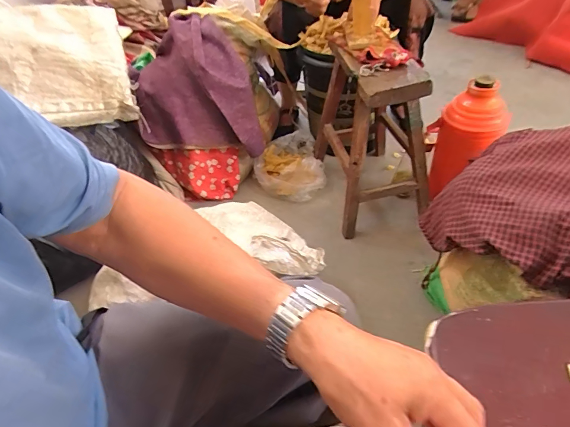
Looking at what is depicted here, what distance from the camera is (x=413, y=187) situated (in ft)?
3.365

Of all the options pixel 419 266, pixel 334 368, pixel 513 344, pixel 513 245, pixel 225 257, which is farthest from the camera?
pixel 419 266

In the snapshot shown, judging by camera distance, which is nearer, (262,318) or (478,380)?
(262,318)

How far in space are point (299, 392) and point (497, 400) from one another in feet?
0.610

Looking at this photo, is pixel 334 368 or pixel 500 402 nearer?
pixel 334 368

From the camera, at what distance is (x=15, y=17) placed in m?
0.837

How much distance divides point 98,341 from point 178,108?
2.991 feet

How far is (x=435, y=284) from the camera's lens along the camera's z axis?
0.890 m

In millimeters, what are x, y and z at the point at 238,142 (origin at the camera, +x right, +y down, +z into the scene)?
(-148, -227, 1209)

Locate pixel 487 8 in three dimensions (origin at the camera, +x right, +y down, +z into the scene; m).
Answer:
(1.071, -1.086, 2.006)

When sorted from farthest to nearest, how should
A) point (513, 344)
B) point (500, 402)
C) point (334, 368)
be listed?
point (513, 344)
point (500, 402)
point (334, 368)

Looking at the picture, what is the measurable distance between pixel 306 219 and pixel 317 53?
512 millimetres

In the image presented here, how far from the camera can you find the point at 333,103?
3.970ft

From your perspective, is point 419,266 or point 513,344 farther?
point 419,266

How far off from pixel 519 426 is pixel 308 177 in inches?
36.59

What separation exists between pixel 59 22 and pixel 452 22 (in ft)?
7.552

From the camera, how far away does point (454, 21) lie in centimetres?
234.4

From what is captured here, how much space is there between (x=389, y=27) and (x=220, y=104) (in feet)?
1.887

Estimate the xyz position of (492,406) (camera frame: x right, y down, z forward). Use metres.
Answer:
(0.182, 0.169, 0.332)

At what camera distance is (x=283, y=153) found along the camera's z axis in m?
1.313

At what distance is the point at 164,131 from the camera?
1177 millimetres

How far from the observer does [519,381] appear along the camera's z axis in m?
0.345

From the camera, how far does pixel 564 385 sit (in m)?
0.337
